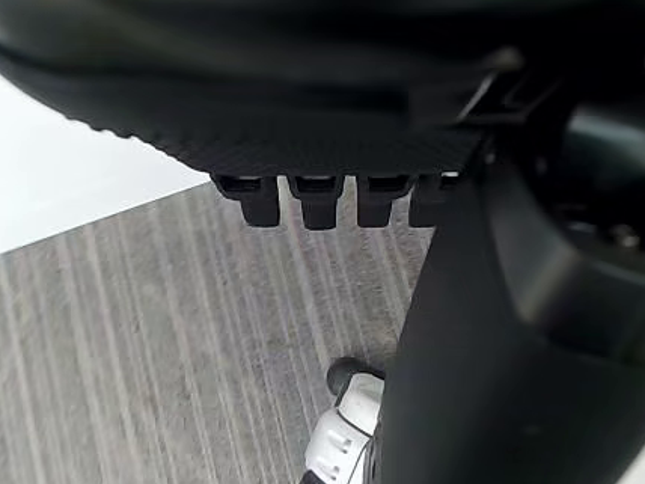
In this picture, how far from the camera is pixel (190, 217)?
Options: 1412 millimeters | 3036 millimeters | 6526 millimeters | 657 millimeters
657 millimeters

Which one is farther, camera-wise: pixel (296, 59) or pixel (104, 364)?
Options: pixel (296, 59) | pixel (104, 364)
pixel (104, 364)

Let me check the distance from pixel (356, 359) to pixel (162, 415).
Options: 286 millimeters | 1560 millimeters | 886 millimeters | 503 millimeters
286 millimeters

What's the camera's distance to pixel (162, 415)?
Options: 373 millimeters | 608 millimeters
608 millimeters

